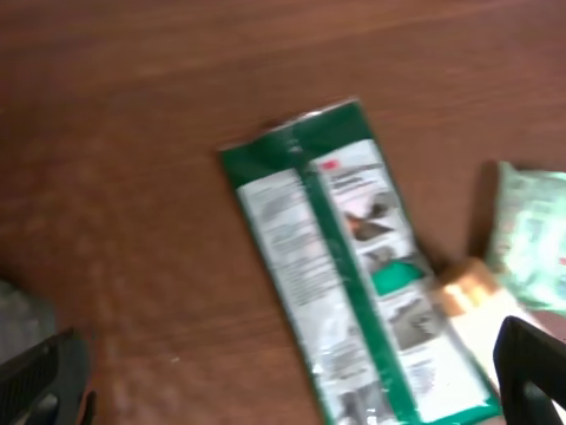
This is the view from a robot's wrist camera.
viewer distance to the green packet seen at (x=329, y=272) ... 33.3 centimetres
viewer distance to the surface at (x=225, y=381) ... 33.8 centimetres
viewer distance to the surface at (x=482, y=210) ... 34.9 centimetres
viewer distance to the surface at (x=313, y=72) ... 37.8 centimetres
